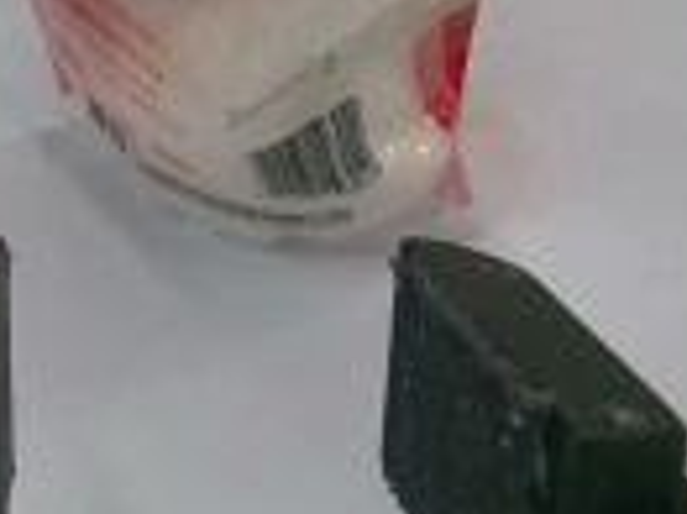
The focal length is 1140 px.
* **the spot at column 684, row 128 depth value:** 11 inches
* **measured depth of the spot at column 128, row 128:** 10 inches
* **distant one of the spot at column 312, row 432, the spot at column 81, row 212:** the spot at column 81, row 212
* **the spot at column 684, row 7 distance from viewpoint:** 12 inches
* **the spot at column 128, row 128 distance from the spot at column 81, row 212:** 2 inches
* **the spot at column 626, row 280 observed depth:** 10 inches
